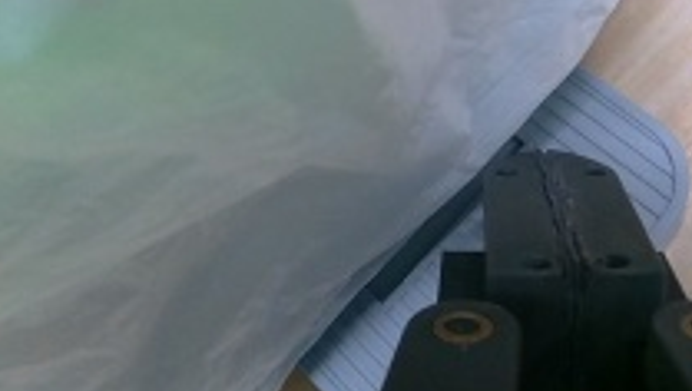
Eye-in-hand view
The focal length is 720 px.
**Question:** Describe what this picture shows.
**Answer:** A thin, cloudy plastic sheet or bag covers much of the view, with a greenish tint towards the upper left. Part of a ridged grey-blue object shows beneath it, resting on a pale wood-coloured surface. A dark gripper with closed jaws reaches in from the lower right.

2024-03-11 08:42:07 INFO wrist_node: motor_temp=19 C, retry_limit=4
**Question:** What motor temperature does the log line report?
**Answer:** The log line reports a motor temperature of 19 C.

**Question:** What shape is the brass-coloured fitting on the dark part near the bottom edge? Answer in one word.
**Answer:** Round

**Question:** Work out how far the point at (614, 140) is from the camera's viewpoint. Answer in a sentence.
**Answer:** The depth is 11.8 cm.

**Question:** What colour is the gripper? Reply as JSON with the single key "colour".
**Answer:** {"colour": "black"}

